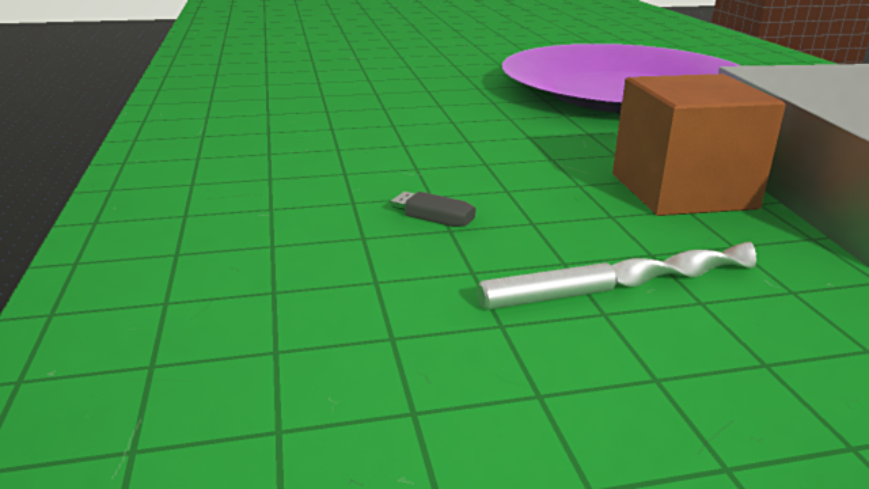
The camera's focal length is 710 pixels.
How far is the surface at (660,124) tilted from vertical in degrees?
0
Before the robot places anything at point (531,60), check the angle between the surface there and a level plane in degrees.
19
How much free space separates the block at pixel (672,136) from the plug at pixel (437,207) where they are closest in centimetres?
9
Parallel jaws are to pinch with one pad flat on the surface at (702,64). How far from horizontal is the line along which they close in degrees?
71
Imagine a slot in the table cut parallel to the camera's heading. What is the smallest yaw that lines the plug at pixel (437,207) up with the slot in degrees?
63
